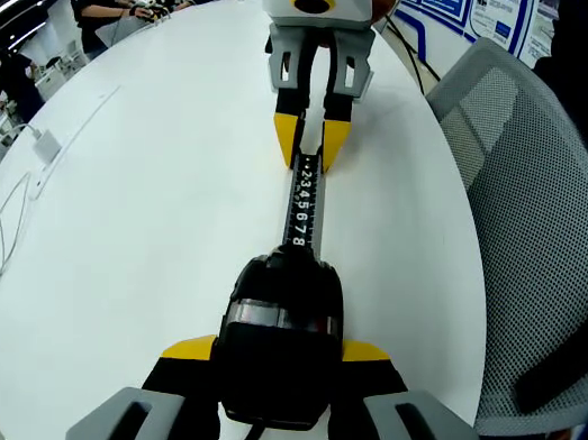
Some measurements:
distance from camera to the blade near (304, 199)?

7.4 inches

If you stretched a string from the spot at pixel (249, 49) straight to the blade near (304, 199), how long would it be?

14.9 inches

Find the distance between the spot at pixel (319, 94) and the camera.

10.9 inches

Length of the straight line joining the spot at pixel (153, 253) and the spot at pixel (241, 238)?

3.0 inches

